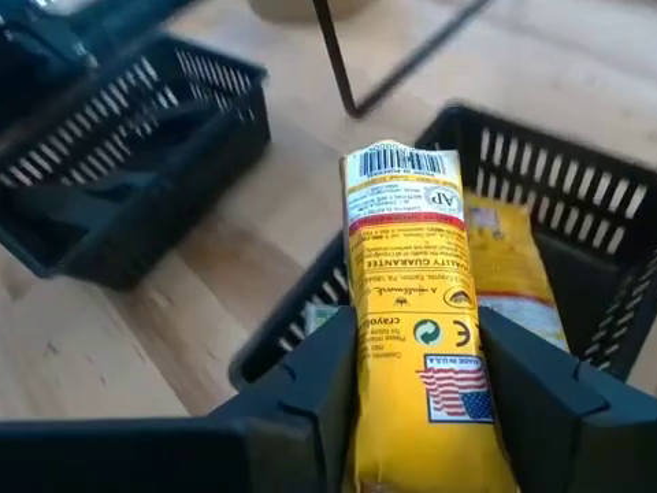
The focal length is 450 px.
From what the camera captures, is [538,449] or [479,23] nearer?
[538,449]

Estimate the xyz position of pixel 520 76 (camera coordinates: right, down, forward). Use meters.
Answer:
(0.124, -0.111, 0.274)

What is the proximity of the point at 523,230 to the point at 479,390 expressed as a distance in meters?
0.128

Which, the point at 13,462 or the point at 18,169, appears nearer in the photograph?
the point at 13,462

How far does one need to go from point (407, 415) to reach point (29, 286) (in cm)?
29.3

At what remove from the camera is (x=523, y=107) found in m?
0.260

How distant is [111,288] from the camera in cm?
27.5

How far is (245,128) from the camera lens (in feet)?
0.877

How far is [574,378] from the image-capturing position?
0.065m

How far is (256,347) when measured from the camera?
165 millimetres

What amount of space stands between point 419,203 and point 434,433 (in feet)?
0.170

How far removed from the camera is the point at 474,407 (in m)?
0.078

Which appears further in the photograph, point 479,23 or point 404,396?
point 479,23

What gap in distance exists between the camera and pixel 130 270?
0.258 m

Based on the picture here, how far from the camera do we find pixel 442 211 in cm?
10.3

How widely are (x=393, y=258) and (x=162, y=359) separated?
18.2 cm

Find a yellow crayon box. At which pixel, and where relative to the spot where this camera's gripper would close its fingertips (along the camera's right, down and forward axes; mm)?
(404, 260), offset (-7, -15, -11)

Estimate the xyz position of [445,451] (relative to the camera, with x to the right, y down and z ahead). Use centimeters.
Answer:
(2.0, 3.5, 7.4)
